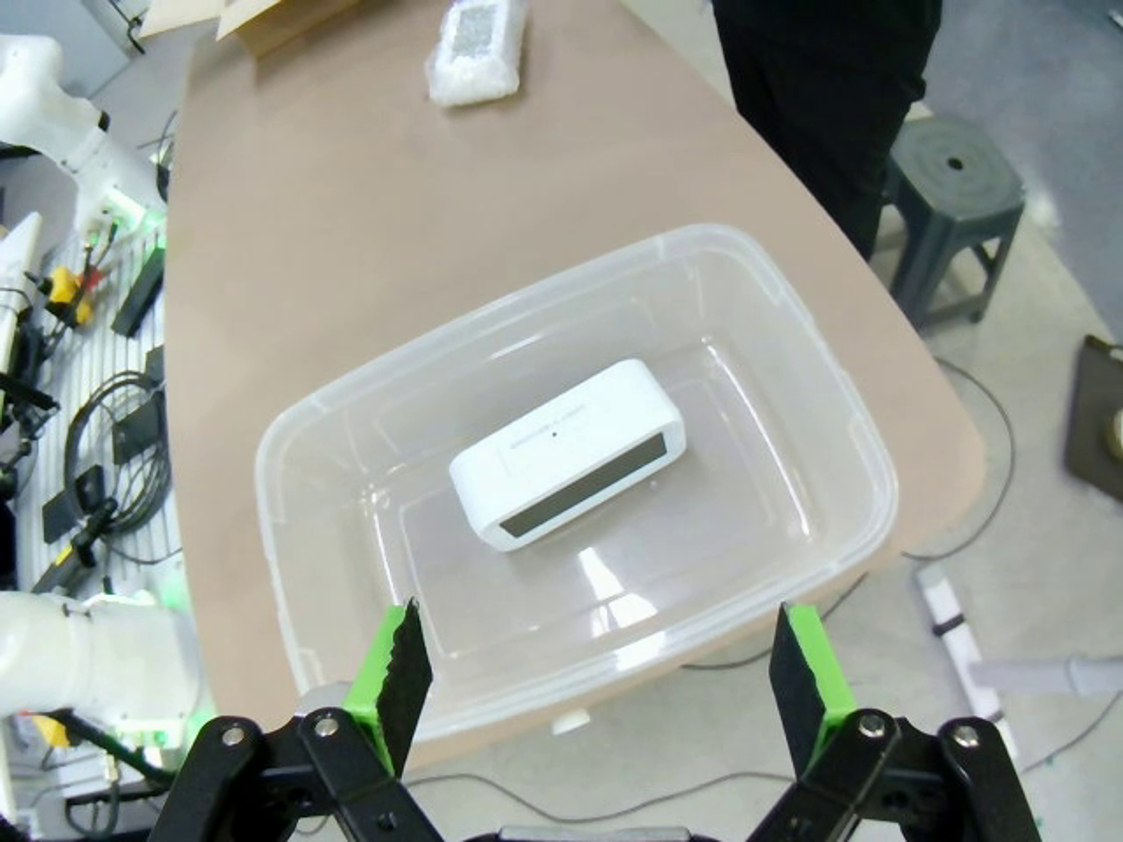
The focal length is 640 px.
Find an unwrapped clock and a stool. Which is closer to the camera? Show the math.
Unwrapped clock: at (567, 453), depth: about 35.1 cm
Stool: at (958, 185), depth: about 97.2 cm
Depths: 35.1 < 97.2
Closer to the camera: unwrapped clock
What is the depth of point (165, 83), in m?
2.572
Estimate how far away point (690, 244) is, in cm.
35.2
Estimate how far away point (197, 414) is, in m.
0.519
